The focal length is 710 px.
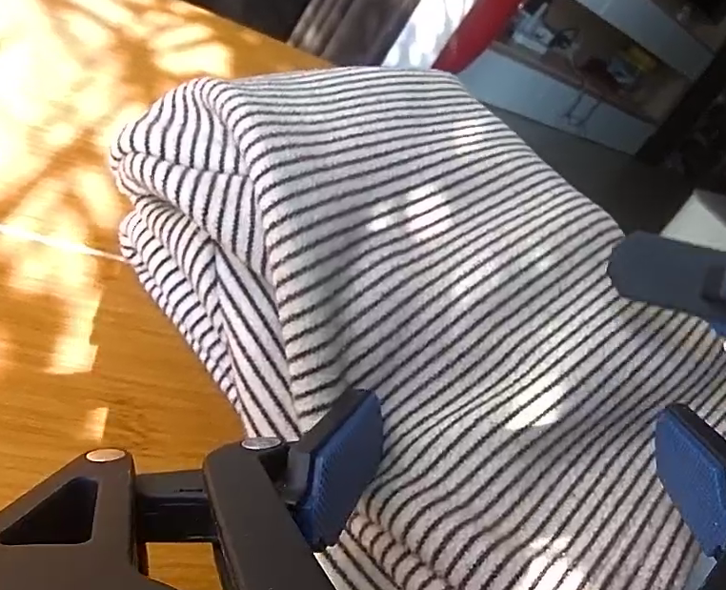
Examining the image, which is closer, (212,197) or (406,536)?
(406,536)

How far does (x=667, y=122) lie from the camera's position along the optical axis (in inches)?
139.61

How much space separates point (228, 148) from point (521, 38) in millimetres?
2807

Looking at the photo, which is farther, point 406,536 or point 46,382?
point 46,382

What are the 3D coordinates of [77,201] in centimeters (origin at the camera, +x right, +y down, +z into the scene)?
(-9.8, -2.9, 22.8)

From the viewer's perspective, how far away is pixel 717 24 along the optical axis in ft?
10.173

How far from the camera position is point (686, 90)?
3.447 m

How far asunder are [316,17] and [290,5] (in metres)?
0.064

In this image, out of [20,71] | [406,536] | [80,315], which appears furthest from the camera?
[20,71]

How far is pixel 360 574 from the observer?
0.143 meters

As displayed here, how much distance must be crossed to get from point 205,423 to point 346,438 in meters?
0.079

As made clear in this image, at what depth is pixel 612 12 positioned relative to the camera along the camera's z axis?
2674 millimetres

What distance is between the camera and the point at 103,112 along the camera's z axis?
10.89 inches

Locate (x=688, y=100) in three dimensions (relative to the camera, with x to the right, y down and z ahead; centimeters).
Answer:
(173.7, -105.5, 347.5)

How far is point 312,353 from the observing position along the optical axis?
0.485 ft

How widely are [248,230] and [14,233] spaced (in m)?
0.095

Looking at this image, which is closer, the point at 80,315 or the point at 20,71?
the point at 80,315

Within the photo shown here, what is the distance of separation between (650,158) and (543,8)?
1.311 metres

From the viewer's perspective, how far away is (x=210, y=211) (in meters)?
0.165

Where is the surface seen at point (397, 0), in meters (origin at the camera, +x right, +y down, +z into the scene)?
(0.051, -0.561, 1.290)

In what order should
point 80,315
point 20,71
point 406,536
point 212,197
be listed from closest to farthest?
1. point 406,536
2. point 212,197
3. point 80,315
4. point 20,71

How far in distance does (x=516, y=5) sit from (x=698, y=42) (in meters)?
2.007

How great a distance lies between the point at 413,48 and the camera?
1.308 metres
